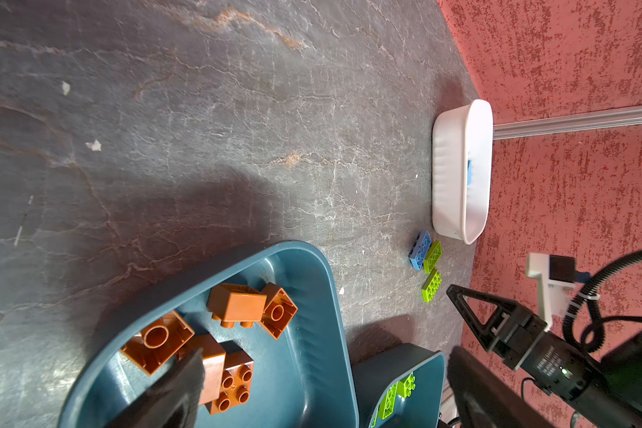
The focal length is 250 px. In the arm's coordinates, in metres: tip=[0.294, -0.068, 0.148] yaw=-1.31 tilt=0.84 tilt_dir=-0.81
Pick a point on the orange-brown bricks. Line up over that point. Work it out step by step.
Orange-brown bricks: pixel (237, 305)
Spot straight below the gripper: (196, 276)
Error right in the image ≈ 0.016 m
Error up in the image ≈ -0.016 m
Image right, in the arm's axes = (cos(yaw), sin(yaw)) = (cos(-1.31), sin(-1.31)) = (0.258, -0.966)
Image up, in the arm's axes = (-sin(yaw), cos(yaw)) = (0.966, 0.258)
Move = error right × image right + error up × image up = 0.016 × (0.258, -0.966) + (-0.016) × (0.966, 0.258) = (-0.011, -0.020) m
Goal = tip + move = (0.294, -0.068) + (-0.011, -0.020) = (0.283, -0.088) m
Distance to move = √((-0.011)² + (-0.020)²) = 0.023 m
Lined up before moving (within 0.02 m)? 0.023 ≥ 0.02, so no
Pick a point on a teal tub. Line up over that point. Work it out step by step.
Teal tub: pixel (311, 345)
Spot straight below the gripper: (196, 276)
Error right in the image ≈ 0.098 m
Error up in the image ≈ -0.085 m
Image right, in the arm's axes = (cos(yaw), sin(yaw)) = (cos(-1.31), sin(-1.31)) = (0.258, -0.966)
Image up, in the arm's axes = (-sin(yaw), cos(yaw)) = (0.966, 0.258)
Move = error right × image right + error up × image up = 0.098 × (0.258, -0.966) + (-0.085) × (0.966, 0.258) = (-0.057, -0.117) m
Goal = tip + move = (0.294, -0.068) + (-0.057, -0.117) = (0.237, -0.185) m
Distance to move = √((-0.057)² + (-0.117)²) = 0.130 m
Lined up before moving (within 0.02 m)? 0.130 ≥ 0.02, so no
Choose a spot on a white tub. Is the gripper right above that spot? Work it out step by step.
White tub: pixel (448, 173)
Spot straight below the gripper: (196, 276)
Error right in the image ≈ 0.415 m
Error up in the image ≈ 0.094 m
Image right, in the arm's axes = (cos(yaw), sin(yaw)) = (cos(-1.31), sin(-1.31)) = (0.258, -0.966)
Image up, in the arm's axes = (-sin(yaw), cos(yaw)) = (0.966, 0.258)
Move = error right × image right + error up × image up = 0.415 × (0.258, -0.966) + 0.094 × (0.966, 0.258) = (0.198, -0.377) m
Goal = tip + move = (0.294, -0.068) + (0.198, -0.377) = (0.492, -0.445) m
Distance to move = √(0.198² + (-0.377)²) = 0.426 m
Lined up (within 0.02 m)? 0.426 ≥ 0.02, so no
